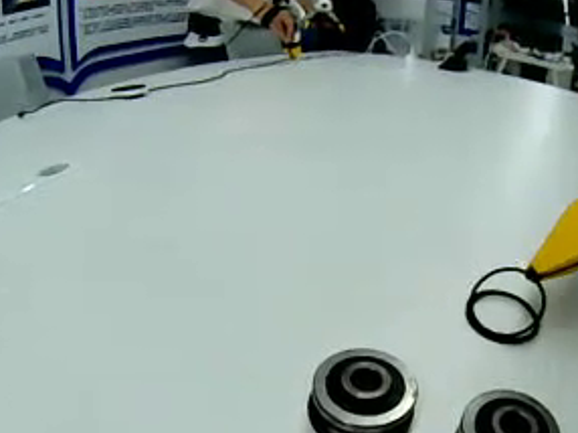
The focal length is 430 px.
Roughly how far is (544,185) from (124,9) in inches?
94.52

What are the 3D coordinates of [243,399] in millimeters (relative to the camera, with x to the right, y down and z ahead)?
(-21, 77, 170)

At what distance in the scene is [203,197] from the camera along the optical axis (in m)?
0.361

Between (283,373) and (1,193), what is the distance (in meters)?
0.406

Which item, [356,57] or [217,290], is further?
[356,57]

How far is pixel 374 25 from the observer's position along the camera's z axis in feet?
8.298

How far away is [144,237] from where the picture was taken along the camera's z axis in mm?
300

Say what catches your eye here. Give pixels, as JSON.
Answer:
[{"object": "black rubber ring", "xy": [506, 308]}]

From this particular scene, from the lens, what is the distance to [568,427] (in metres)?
0.141

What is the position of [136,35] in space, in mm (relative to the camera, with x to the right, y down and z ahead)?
(-902, -1075, 2251)

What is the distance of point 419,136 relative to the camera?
1.746 feet

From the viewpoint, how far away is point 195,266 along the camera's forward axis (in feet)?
0.868

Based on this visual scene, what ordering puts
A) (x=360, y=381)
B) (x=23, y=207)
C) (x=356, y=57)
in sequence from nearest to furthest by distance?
(x=360, y=381) → (x=23, y=207) → (x=356, y=57)

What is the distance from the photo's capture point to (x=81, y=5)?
1890mm

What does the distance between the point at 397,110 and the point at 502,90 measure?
0.582 m

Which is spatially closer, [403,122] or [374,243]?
[374,243]

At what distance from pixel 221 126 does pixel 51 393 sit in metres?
0.452

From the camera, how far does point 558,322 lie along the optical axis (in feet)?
0.672
